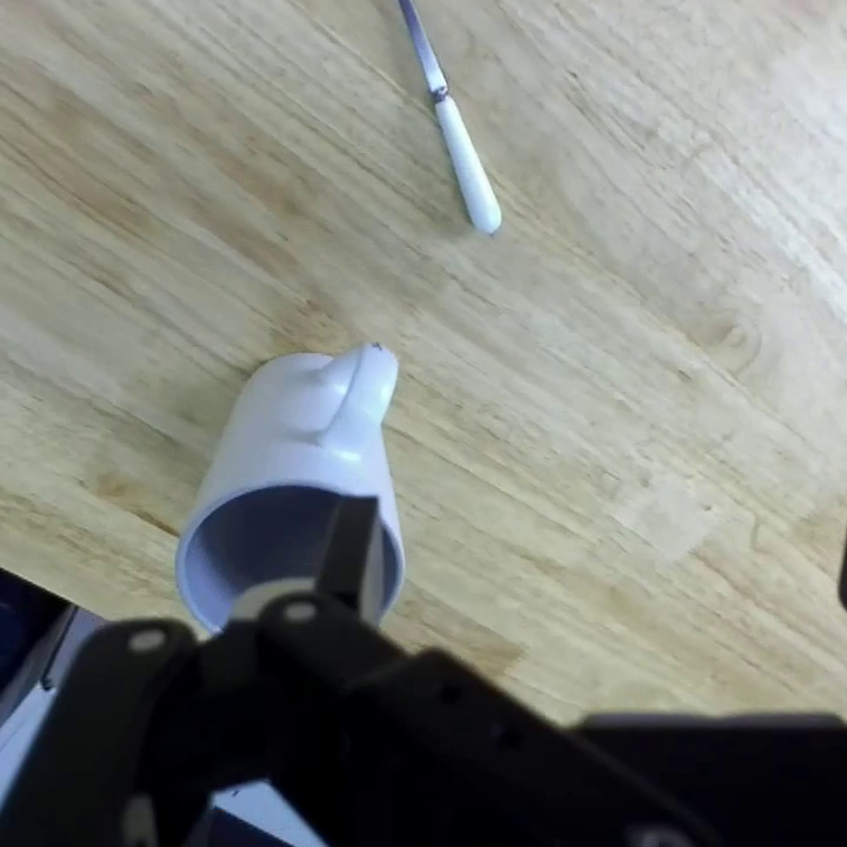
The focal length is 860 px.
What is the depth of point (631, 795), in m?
0.074
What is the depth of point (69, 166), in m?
0.366
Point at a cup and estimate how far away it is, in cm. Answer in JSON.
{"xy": [302, 460], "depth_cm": 31.7}
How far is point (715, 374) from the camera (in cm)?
44.9
